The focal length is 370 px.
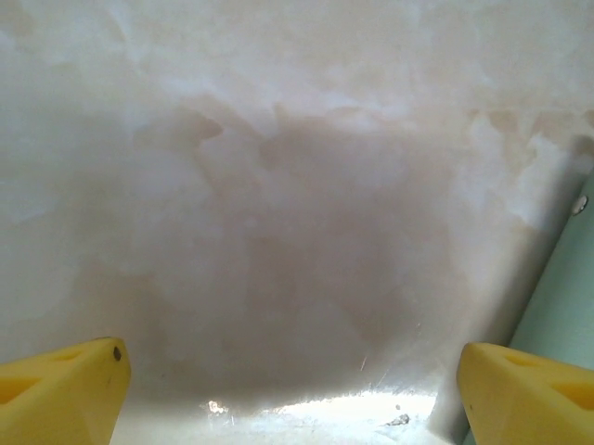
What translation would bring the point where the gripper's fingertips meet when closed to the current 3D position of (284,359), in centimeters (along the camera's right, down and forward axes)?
(-0.3, 0.6, 1.6)

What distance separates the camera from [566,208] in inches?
4.82

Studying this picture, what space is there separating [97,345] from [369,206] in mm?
82

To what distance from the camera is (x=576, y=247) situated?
110mm

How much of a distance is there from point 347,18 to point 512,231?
0.09 metres

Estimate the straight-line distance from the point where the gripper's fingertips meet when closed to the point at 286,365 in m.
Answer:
0.02

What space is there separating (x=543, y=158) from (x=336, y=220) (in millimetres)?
74

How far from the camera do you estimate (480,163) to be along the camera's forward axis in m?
0.12

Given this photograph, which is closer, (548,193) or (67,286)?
(67,286)

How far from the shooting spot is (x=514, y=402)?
0.07m

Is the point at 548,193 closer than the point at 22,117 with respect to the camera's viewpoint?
No

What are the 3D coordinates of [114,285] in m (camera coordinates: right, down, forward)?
(-0.049, 0.017, 0.102)

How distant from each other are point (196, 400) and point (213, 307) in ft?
0.09

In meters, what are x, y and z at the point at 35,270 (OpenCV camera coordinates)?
(-0.070, 0.012, 0.098)

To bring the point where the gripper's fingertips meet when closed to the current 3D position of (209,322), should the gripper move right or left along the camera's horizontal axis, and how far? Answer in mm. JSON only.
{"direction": "left", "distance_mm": 24}

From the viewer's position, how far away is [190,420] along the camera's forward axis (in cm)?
10.6

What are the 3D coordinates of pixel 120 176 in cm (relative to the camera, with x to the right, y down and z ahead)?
(-4.7, -1.4, 10.1)

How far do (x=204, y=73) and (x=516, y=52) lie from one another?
10.0 cm

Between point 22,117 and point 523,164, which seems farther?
point 523,164

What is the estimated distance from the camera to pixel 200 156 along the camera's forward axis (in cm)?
10.4

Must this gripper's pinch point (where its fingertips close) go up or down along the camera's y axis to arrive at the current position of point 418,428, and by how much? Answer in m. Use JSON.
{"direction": "down", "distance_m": 0.031}

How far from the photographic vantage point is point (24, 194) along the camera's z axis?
0.10m

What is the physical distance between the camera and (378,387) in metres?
0.11

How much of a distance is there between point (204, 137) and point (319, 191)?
0.04 metres

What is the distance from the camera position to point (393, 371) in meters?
0.12
